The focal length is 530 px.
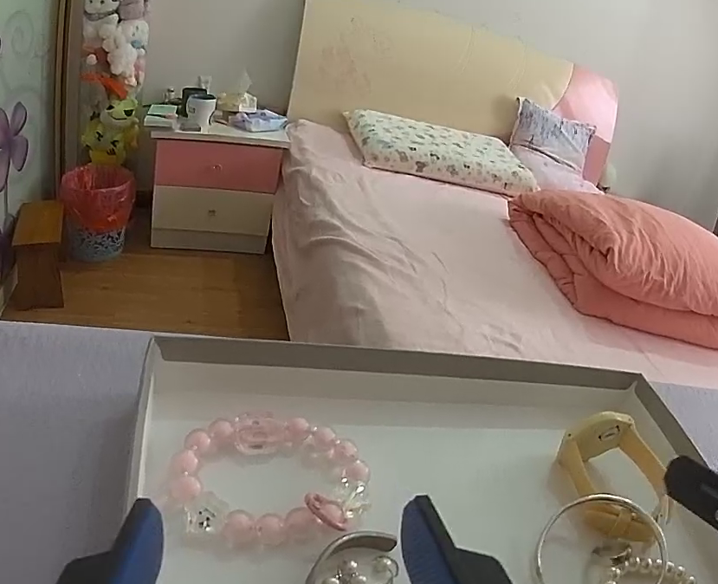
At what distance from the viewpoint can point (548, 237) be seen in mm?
1447

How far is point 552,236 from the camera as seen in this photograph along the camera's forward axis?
1.43 metres

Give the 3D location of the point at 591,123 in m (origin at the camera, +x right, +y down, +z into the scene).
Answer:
(1.095, -0.812, 2.237)

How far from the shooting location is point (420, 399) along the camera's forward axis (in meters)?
0.30

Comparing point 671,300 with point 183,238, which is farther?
point 183,238

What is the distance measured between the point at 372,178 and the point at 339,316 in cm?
69.2

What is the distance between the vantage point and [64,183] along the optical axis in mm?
1570

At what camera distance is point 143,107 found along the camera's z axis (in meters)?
1.80

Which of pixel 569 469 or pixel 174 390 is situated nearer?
pixel 174 390

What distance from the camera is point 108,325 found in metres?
1.42

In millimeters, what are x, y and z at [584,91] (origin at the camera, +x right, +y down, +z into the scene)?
(1042, -942, 2168)

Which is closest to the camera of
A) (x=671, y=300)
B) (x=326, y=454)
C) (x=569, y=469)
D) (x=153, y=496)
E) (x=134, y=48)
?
(x=153, y=496)

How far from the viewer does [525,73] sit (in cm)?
208.0

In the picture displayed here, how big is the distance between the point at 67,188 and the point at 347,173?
0.92 meters

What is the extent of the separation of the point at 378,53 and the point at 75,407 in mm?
1975

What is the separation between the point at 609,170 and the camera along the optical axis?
2.40 metres

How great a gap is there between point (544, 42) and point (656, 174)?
1010mm
